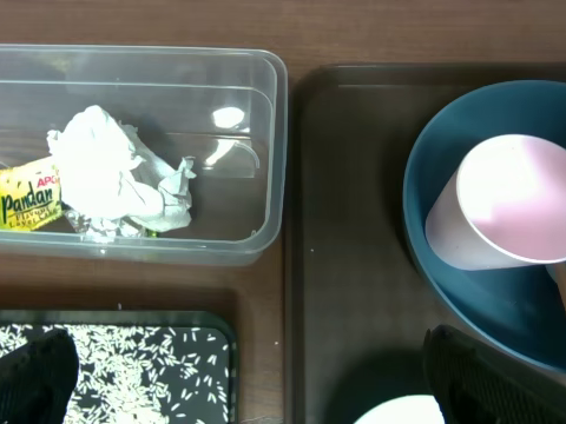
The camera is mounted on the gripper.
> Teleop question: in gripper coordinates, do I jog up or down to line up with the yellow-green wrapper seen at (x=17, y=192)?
down
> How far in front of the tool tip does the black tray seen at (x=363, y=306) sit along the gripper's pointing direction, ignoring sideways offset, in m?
0.151
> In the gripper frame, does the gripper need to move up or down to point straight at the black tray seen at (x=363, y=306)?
down
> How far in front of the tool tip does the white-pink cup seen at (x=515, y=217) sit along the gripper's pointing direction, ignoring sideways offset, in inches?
5.3
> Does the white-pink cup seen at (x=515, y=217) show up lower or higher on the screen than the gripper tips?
higher
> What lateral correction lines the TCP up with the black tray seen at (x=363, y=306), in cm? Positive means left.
-8.6
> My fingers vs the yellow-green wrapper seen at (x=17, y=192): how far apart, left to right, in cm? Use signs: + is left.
18.6
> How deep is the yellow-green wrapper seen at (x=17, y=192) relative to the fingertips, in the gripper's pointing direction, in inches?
8.4
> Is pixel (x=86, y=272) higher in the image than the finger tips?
yes
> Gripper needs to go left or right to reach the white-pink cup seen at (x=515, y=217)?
right
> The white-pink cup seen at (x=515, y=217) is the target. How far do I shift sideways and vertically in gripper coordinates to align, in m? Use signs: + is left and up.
(-0.163, -0.032)
